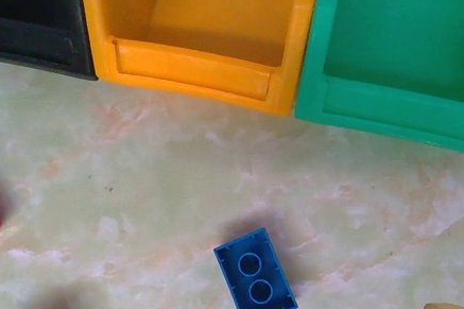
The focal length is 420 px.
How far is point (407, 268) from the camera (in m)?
0.250
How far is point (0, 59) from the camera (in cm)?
25.8
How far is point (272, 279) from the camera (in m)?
0.233
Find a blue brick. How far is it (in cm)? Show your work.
Pixel: (257, 281)
Endpoints: (229, 289), (281, 267)
Span in the image = sqrt((281 - 229)^2 + (289 - 267)^2) = 56 px
Real span: about 3.1 cm
Depth = focal length * real span / span in the image = 420 * 3.1 / 56 = 23.2 cm
